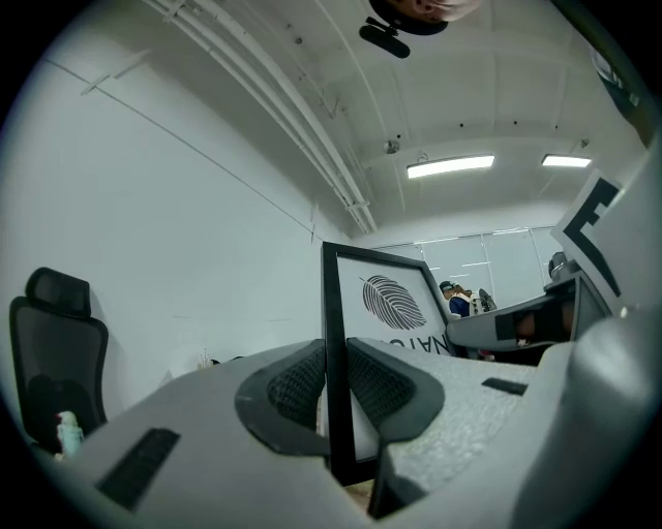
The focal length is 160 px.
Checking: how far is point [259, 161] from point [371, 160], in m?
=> 1.97 m.
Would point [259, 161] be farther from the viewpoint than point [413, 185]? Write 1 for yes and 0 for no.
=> 0
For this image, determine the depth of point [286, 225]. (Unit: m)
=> 1.59 m.
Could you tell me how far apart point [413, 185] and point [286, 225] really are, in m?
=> 2.65 m.
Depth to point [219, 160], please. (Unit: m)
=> 0.94 m.
